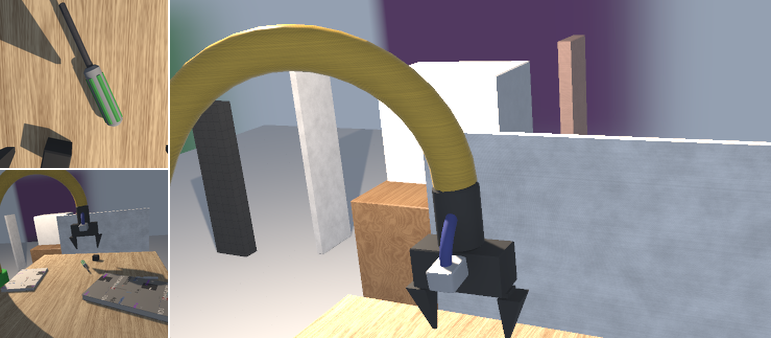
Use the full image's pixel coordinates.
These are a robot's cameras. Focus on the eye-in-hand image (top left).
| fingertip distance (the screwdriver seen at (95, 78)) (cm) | 6.9 |
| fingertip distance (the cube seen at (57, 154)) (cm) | 6.6 |
